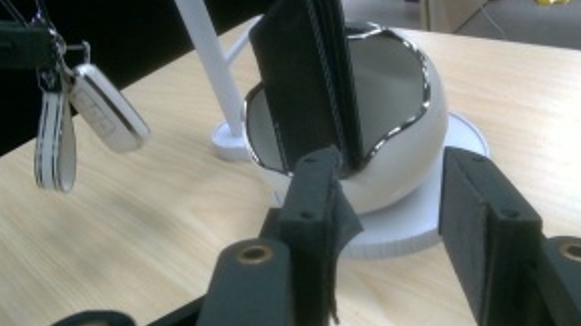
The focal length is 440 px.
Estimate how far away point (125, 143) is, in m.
0.314
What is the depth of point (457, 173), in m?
0.094
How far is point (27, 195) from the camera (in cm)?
40.5
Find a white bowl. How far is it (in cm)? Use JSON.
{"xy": [395, 77], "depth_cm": 31.2}
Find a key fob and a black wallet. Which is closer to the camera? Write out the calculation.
Key fob: at (105, 109), depth ≈ 29.7 cm
Black wallet: at (299, 39), depth ≈ 24.0 cm
Comparison: 24.0 < 29.7
Closer: black wallet
